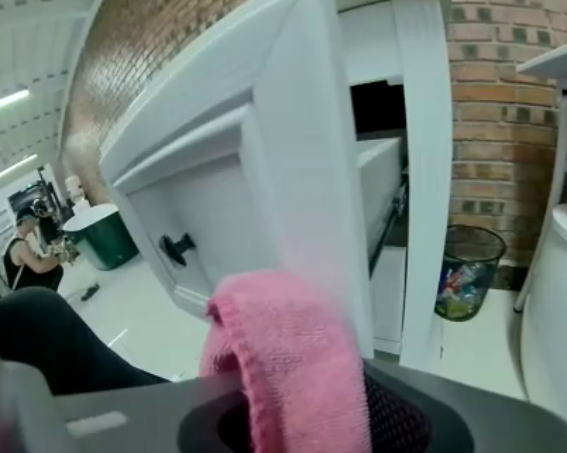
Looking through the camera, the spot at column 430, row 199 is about 0.217 metres away.
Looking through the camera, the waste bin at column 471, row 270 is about 0.486 metres away.
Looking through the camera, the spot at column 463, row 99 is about 0.435 metres away.
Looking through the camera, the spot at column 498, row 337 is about 0.393 metres away.
